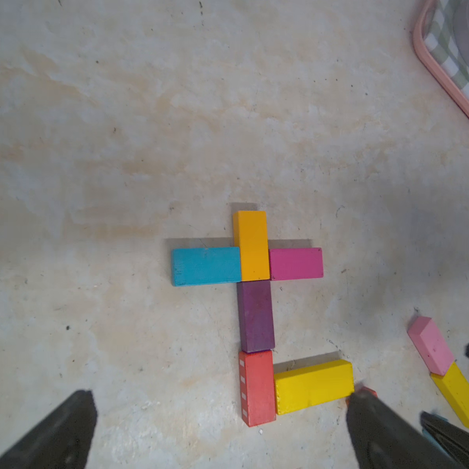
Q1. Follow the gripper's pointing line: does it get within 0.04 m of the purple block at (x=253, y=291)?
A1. No.

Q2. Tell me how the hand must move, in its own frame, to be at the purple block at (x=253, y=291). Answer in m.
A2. 0.037 m to the right, then 0.053 m down, then 0.132 m forward.

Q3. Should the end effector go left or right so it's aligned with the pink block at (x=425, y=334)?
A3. Right.

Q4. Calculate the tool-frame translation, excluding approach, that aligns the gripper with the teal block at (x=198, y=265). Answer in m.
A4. 0.011 m to the left, then 0.026 m down.

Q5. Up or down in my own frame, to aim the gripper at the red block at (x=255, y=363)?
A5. Down.

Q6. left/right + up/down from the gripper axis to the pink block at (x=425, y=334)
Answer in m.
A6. 0.244 m to the right, then 0.132 m down.

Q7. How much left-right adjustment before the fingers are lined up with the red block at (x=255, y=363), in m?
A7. 0.038 m to the right.

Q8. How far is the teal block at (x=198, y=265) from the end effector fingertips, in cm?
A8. 13.1 cm.

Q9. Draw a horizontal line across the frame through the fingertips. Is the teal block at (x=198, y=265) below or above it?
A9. Above.

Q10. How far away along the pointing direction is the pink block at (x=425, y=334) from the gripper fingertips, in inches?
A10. 6.4 in.

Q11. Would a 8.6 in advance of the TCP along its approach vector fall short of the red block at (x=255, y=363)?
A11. No.

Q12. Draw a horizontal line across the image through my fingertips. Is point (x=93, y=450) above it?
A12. No.

